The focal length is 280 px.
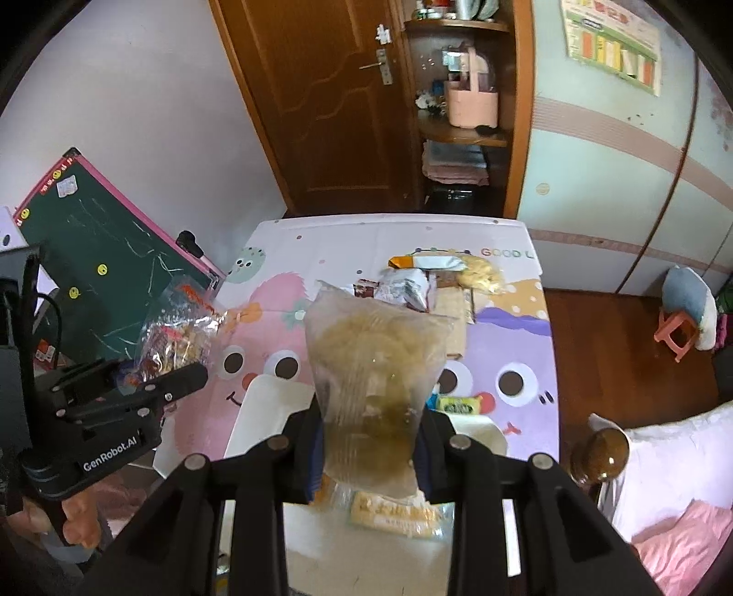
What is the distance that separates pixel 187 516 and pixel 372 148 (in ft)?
5.12

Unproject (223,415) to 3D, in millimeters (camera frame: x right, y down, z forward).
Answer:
(-237, 165, 399)

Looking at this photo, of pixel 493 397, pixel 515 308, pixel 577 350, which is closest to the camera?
pixel 493 397

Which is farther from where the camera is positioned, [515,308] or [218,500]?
[515,308]

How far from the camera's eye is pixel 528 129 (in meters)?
0.59

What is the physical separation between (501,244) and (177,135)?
49.13 inches

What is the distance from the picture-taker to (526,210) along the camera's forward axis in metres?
0.85

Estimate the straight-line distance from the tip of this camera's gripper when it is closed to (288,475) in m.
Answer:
0.06

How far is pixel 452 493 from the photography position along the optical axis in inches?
2.66

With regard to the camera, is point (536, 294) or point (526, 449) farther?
point (536, 294)

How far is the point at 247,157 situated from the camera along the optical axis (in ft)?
4.15

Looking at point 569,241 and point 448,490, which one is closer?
point 448,490

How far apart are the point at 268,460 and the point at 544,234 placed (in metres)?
1.17

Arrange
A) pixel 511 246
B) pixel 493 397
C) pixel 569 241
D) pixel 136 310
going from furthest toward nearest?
pixel 569 241 > pixel 136 310 > pixel 511 246 > pixel 493 397

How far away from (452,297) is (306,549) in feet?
1.39

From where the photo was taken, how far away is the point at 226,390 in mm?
425

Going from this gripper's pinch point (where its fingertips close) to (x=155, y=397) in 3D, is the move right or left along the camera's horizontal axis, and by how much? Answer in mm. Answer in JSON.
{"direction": "left", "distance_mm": 116}

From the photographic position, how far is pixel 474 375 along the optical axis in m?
0.37

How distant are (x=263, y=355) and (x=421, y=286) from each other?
282 millimetres

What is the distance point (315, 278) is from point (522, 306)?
0.38 metres

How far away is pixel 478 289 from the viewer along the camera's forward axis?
44.9 cm

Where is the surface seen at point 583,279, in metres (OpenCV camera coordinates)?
(1.046, -0.176, 1.050)

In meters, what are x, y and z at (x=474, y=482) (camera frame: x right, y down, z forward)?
(0.029, 0.045, 0.063)

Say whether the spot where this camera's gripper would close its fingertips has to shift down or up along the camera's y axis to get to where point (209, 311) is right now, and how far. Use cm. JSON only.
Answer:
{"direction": "up", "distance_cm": 3.9}

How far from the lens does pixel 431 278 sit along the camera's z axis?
42.1 cm

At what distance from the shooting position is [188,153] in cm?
87.7

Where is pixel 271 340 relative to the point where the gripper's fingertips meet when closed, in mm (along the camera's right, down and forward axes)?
(-167, 6, 336)
